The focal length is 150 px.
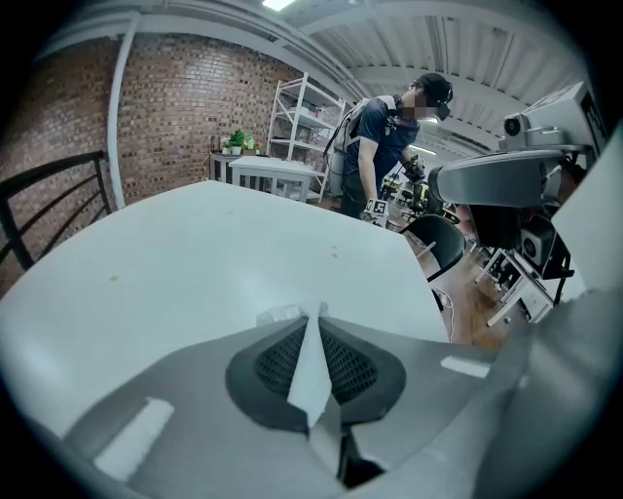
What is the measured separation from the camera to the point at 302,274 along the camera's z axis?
155mm

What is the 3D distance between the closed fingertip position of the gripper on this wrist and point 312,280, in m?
0.045

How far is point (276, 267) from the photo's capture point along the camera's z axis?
0.157 meters

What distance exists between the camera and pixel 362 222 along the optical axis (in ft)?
1.072

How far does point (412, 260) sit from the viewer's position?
0.227m

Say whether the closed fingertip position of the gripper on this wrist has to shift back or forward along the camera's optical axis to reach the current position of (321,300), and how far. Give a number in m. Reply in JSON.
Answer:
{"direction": "forward", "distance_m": 0.021}

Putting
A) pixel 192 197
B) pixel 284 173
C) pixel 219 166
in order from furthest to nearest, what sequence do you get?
pixel 219 166 > pixel 284 173 > pixel 192 197

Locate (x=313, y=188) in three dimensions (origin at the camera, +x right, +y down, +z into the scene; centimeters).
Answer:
(6.7, -133.1, 324.3)

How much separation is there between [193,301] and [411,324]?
0.202m

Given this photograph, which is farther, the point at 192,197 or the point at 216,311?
the point at 192,197

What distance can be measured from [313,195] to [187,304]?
281.5 cm

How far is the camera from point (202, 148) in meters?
1.469

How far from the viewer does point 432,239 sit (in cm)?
66.7

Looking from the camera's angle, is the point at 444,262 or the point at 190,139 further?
the point at 190,139

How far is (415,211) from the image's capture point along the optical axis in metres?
3.655

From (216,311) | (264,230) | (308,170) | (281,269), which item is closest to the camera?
(216,311)

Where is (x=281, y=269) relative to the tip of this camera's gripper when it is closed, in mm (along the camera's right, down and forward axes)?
(-39, -29, 46)

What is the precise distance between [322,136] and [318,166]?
2.201ft

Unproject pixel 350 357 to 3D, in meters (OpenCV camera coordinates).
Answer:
(0.021, 0.059, 0.067)

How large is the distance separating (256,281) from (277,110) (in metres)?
2.793

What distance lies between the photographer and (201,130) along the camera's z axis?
4.311 ft

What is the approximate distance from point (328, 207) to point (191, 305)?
2898 millimetres

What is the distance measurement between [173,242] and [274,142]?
267.1 centimetres

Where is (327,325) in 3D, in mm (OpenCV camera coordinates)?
(10, 49, 86)

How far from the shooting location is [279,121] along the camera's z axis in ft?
6.560

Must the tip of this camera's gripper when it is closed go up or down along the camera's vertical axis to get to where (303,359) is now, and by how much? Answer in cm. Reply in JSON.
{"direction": "down", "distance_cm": 2.6}

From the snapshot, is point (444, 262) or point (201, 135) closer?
point (444, 262)
